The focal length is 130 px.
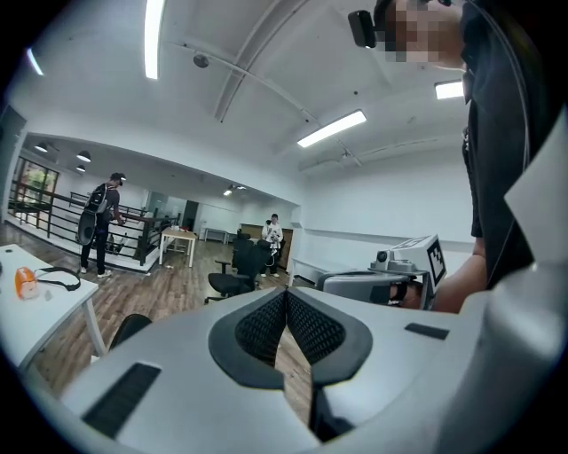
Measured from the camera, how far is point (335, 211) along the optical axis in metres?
3.080

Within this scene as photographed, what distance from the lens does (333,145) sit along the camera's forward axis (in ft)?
8.671

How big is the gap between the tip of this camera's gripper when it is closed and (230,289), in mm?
1648

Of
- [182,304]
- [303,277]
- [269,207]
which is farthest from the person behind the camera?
[269,207]

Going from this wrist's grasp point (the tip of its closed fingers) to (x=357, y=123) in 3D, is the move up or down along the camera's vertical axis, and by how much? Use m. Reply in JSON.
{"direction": "up", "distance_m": 1.420}

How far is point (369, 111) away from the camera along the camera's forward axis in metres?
1.527

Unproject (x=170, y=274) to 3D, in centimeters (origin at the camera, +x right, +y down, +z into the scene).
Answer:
(-223.0, 100.9, 208.7)

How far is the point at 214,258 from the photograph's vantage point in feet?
13.398

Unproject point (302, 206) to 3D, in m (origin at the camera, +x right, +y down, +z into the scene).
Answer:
(0.549, -0.519, 3.899)

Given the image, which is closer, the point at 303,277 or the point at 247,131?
the point at 247,131

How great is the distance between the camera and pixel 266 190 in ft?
10.480

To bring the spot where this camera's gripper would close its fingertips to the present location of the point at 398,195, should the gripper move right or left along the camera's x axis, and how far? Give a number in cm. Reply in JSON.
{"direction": "right", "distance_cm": 210.9}

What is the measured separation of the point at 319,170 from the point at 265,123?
1.870 m

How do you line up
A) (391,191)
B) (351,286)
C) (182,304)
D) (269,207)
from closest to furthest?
(351,286)
(182,304)
(391,191)
(269,207)

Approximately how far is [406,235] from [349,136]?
2.155 metres

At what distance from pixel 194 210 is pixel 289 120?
5.309 metres

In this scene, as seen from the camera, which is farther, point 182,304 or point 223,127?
point 223,127

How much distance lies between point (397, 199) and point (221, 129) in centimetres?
385.6

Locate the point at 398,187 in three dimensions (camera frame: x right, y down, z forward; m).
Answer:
(2.146, -0.680, 2.012)

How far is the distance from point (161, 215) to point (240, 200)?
4.251 metres

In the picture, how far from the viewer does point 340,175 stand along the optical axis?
309.6 centimetres

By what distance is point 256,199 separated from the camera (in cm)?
561.9

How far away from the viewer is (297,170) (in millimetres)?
3778

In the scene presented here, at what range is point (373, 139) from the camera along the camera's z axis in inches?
82.50

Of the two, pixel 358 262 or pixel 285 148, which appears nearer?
pixel 358 262

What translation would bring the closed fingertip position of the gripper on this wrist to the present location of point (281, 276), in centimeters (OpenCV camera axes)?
(-6.0, 144.4, 353.4)

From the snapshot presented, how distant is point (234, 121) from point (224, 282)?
3142 mm
